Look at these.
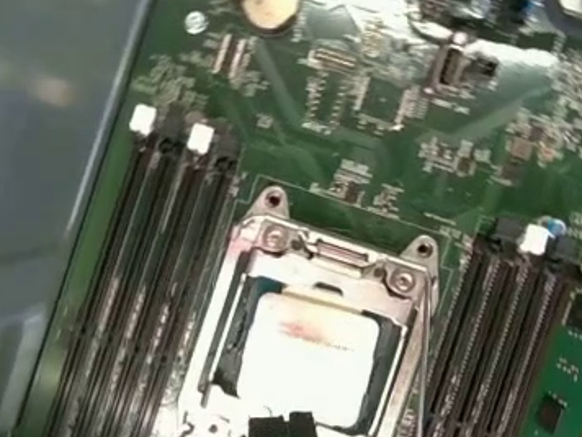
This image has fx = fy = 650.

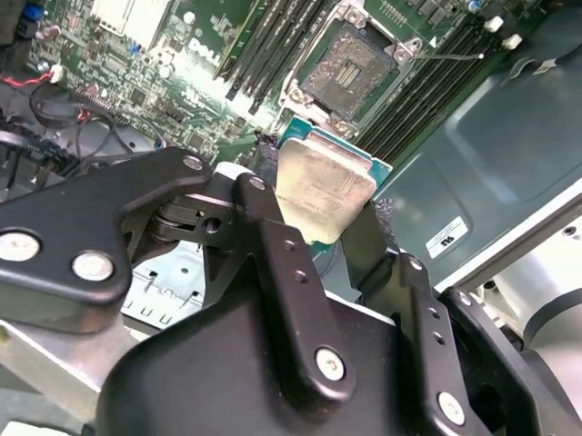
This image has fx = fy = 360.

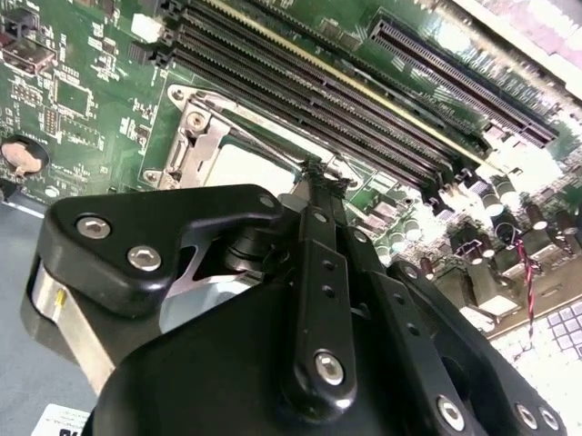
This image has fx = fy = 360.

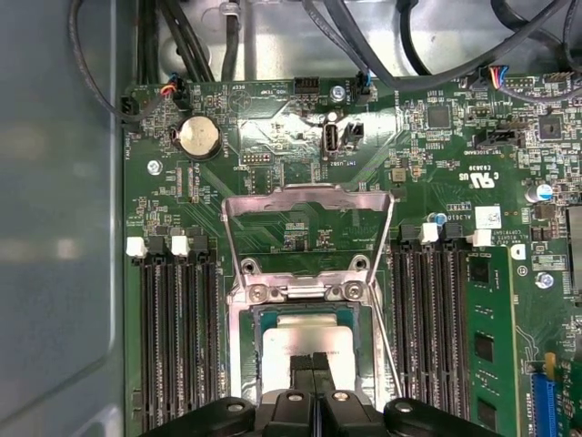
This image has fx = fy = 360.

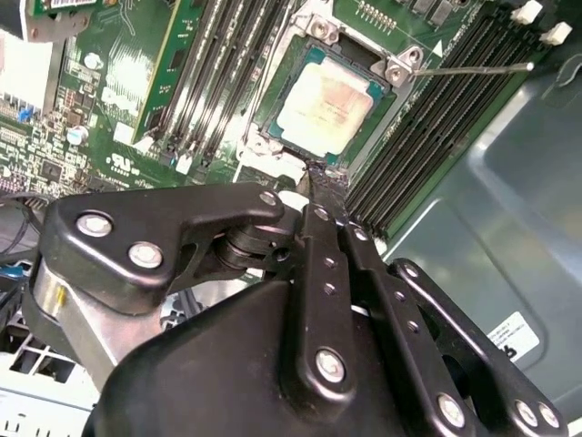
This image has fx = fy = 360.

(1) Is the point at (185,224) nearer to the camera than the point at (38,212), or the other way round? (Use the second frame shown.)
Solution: The point at (38,212)
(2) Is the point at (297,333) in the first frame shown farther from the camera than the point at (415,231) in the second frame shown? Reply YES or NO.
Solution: NO
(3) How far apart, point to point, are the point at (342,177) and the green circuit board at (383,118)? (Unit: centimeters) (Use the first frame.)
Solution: 2.5 centimetres
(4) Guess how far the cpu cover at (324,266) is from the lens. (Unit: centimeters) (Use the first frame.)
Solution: 22.7 centimetres
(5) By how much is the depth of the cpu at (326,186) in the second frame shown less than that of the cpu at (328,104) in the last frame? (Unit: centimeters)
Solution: 5.1 centimetres
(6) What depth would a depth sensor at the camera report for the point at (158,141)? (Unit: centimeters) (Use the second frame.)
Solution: 31.5 centimetres
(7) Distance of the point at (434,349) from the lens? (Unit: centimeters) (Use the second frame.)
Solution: 8.0 centimetres
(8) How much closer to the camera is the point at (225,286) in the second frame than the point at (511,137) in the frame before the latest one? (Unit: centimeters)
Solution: 8.0 centimetres
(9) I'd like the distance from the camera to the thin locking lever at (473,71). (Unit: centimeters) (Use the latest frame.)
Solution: 14.8 centimetres
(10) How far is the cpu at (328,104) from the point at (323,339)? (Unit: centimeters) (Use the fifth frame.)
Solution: 15.4 centimetres
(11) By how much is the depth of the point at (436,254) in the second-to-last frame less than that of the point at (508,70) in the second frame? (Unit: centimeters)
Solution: 9.3 centimetres
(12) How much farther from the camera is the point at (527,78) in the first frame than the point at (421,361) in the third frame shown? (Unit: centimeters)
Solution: 15.9 centimetres
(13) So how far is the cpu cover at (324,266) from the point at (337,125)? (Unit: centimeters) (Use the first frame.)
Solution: 5.0 centimetres
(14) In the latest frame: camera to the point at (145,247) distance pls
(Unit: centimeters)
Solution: 7.1 centimetres
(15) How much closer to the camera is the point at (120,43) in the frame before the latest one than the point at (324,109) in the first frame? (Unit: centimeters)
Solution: 4.7 centimetres
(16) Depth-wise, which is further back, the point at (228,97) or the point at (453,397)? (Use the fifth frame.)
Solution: The point at (228,97)
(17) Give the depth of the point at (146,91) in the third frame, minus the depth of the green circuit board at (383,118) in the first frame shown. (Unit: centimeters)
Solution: -6.8 centimetres
